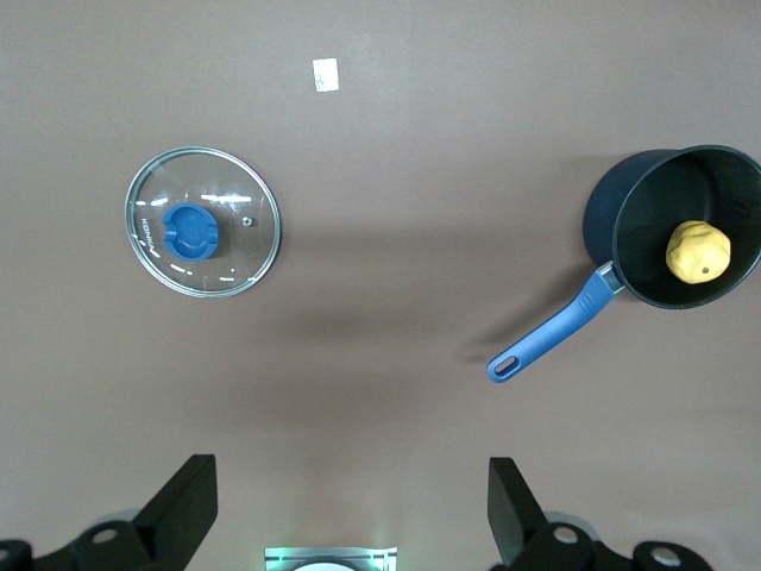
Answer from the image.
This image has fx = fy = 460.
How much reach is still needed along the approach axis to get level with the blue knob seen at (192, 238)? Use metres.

Approx. 0.321 m

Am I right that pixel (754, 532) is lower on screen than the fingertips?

Yes

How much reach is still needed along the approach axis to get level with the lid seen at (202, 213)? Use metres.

Approx. 0.314 m

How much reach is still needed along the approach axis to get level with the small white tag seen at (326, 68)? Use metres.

Approx. 0.338 m

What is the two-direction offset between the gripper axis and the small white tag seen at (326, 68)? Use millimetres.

51 mm to the left, 265 mm up

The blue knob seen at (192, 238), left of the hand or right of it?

Left

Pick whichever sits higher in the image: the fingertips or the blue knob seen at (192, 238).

The blue knob seen at (192, 238)

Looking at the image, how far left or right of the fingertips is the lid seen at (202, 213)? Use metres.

0.175 m to the left

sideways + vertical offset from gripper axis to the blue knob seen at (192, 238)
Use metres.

0.190 m to the left, 0.089 m up

